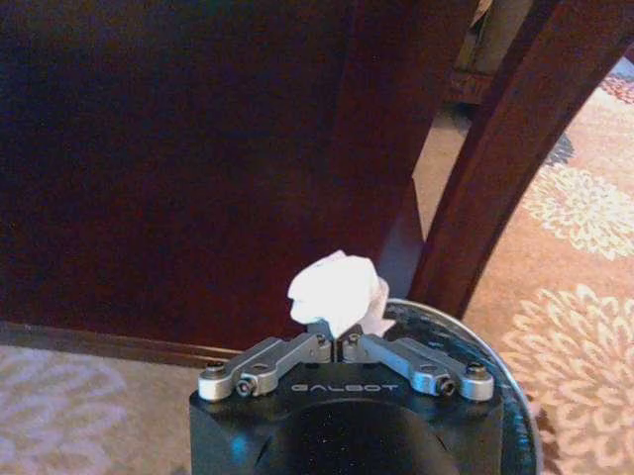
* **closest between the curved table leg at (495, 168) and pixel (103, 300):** curved table leg at (495, 168)
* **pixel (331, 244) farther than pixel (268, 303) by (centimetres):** 9.7
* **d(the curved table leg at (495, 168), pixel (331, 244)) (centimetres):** 37.7
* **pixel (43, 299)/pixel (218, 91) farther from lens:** pixel (218, 91)
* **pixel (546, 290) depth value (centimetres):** 79.5
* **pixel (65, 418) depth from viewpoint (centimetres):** 53.6
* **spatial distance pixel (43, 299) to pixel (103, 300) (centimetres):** 8.8
